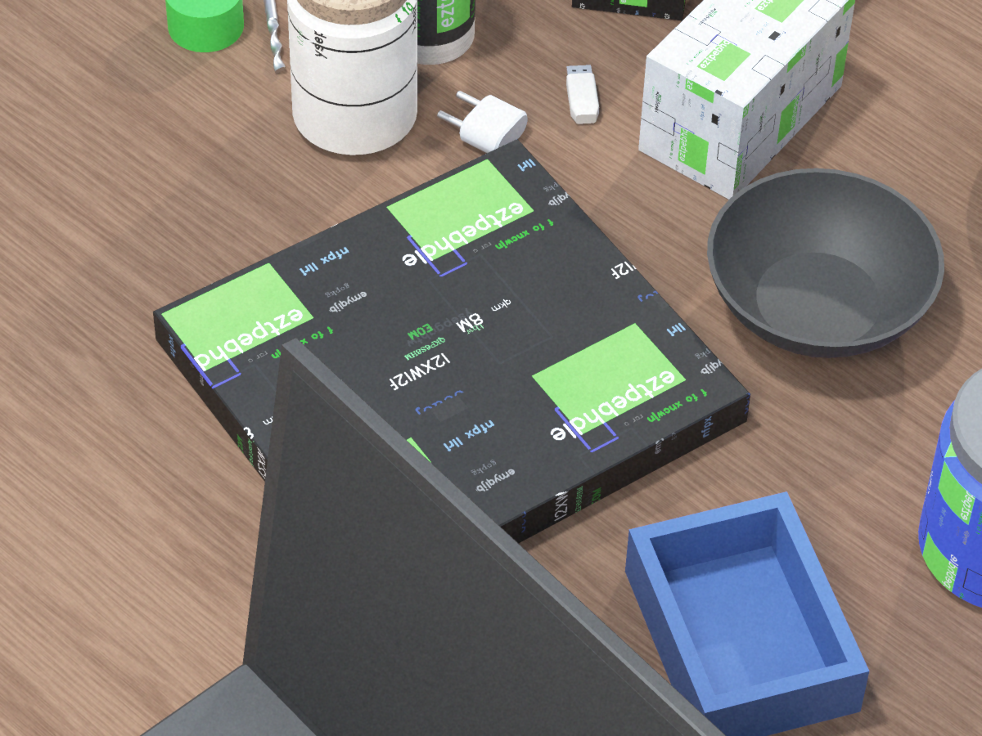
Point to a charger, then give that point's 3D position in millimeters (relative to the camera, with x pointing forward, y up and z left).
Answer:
(488,123), at (1647, 137, 2)

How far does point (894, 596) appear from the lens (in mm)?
1473

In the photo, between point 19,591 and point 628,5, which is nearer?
point 19,591

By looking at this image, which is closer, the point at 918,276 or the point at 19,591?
the point at 19,591

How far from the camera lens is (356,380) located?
1.52 meters

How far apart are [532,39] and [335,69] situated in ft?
0.54

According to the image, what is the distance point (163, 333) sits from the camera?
154.9cm

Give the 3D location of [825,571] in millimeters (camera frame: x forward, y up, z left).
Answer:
(1481, -102, -168)

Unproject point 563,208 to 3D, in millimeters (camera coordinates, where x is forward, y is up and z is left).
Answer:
(1599, 87, -39)

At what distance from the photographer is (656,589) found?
56.25 inches

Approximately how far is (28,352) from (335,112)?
0.22 metres

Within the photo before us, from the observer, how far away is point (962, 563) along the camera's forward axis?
144.6 cm

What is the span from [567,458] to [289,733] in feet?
0.68

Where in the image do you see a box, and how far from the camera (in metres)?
(741, 85), 1.589 metres

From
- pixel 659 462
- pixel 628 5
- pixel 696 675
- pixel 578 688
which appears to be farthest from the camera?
pixel 628 5

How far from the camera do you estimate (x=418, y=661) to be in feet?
4.25

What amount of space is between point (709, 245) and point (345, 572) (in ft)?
1.14

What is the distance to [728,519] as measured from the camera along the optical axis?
1.46 metres

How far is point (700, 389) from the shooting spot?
1.52 meters
